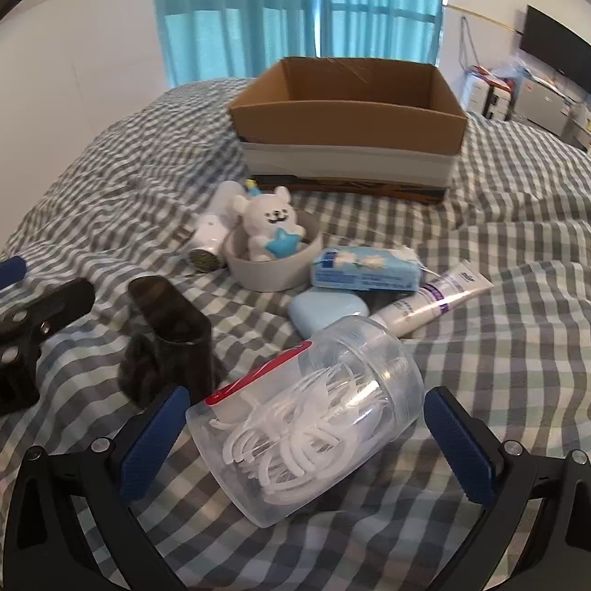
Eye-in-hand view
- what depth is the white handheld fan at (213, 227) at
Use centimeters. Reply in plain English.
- From the viewpoint of this photo, the white handheld fan at (213, 227) is 22.8 centimeters away.
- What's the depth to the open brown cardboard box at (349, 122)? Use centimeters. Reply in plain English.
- From the lens, the open brown cardboard box at (349, 122) is about 20.3 centimeters away.
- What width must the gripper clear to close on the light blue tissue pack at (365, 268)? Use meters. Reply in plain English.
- The span of the light blue tissue pack at (365, 268) from edge to edge is 0.031 meters.
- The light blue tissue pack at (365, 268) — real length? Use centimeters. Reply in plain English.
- The length of the light blue tissue pack at (365, 268) is about 7.5 centimeters.
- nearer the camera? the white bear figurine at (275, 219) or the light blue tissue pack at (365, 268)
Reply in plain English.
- Measured from the camera, the closer of the white bear figurine at (275, 219) and the light blue tissue pack at (365, 268) is the light blue tissue pack.
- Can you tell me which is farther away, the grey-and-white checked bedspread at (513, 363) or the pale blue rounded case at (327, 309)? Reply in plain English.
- For the grey-and-white checked bedspread at (513, 363) versus the pale blue rounded case at (327, 309), the deeper object is the pale blue rounded case.
